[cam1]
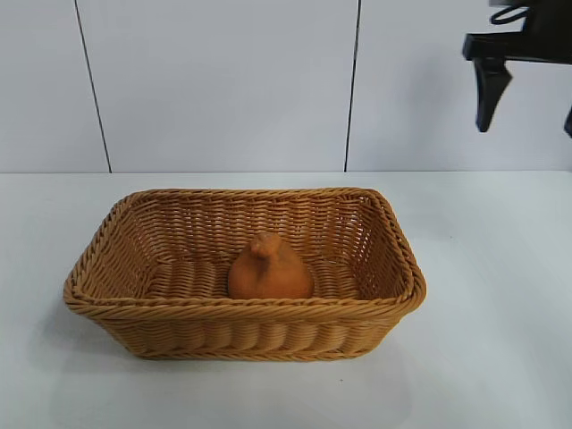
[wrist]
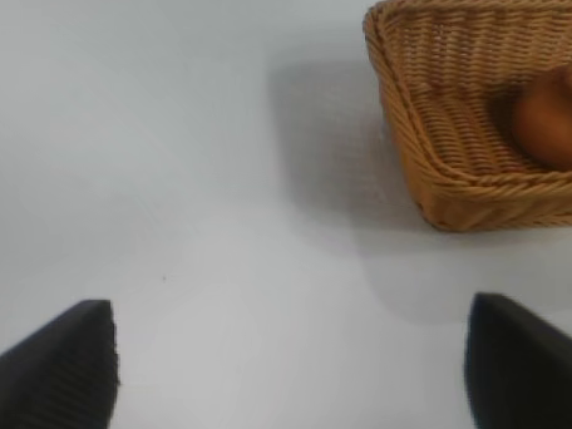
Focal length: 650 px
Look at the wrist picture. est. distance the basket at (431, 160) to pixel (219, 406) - 189 mm
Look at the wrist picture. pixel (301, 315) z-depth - 414 mm
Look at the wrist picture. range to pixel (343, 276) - 434 mm
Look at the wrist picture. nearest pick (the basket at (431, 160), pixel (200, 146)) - the basket at (431, 160)
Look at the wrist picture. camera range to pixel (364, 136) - 518 mm
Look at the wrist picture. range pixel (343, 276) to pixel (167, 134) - 179 mm
